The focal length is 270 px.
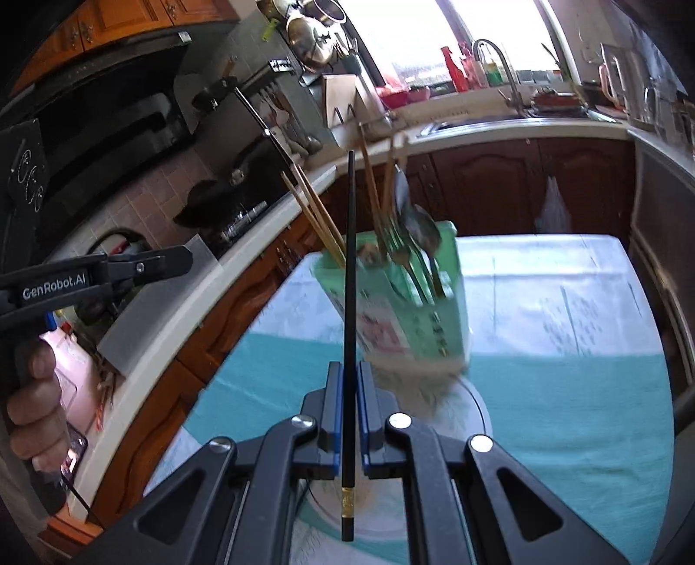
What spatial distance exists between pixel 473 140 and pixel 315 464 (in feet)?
2.80

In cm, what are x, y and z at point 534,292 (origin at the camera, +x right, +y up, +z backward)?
(23.8, 1.0, -28.1)

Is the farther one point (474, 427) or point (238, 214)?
point (238, 214)

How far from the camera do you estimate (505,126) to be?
0.55 m

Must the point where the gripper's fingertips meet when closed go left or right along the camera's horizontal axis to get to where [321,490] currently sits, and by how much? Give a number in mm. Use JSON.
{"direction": "left", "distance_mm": 28}

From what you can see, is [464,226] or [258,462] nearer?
[258,462]

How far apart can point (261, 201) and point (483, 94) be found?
1.09m

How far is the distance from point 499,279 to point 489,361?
0.13 m

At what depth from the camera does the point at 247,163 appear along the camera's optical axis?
2.299ft

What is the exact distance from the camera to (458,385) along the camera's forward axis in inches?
9.73

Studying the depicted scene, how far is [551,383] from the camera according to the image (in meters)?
0.20

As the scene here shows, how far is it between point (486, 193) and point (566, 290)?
592 millimetres

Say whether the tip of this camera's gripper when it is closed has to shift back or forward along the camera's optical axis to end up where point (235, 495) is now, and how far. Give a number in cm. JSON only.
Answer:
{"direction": "back", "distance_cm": 7.1}

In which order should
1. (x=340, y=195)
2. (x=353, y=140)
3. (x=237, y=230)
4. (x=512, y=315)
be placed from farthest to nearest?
(x=353, y=140)
(x=340, y=195)
(x=237, y=230)
(x=512, y=315)

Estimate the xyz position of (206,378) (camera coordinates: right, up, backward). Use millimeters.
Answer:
(-309, -171, -501)

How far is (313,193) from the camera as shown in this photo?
0.26 m

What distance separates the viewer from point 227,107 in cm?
67.1

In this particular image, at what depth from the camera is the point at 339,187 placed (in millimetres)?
901

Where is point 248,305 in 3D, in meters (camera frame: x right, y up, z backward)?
(-0.238, -0.014, -0.606)

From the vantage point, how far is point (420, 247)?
0.22 metres

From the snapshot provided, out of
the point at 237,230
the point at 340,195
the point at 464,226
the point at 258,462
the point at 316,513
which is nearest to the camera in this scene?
the point at 258,462

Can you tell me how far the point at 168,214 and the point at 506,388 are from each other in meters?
1.16

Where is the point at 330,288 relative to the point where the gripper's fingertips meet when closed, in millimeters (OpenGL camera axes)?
(-18, 47, -116)

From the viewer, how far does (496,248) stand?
0.37 meters

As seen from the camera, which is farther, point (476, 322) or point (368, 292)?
point (476, 322)

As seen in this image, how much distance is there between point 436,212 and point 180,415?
941mm

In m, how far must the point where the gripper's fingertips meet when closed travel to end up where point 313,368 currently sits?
0.23
